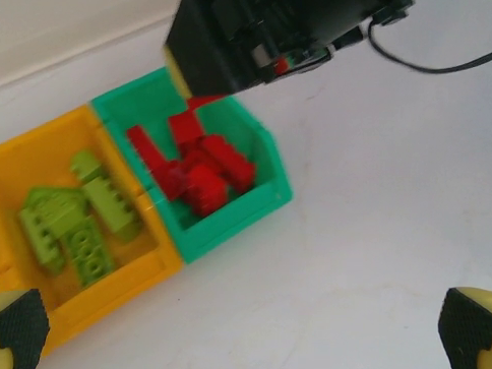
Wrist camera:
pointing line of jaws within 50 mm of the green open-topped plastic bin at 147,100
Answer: No
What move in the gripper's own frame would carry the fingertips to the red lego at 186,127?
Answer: Measured from the fingertips in the gripper's frame, the red lego at 186,127 lies 54 mm to the left, 82 mm down and 330 mm forward.
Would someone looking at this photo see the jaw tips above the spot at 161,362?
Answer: Yes.
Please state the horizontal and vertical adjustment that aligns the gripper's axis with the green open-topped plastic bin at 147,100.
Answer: Shift 94 mm to the left and 54 mm down.
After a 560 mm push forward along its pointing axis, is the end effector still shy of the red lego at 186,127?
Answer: No
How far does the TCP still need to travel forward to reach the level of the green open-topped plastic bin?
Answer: Around 338 mm to go.
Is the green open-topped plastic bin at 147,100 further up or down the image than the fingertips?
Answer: The green open-topped plastic bin at 147,100 is further up in the image.
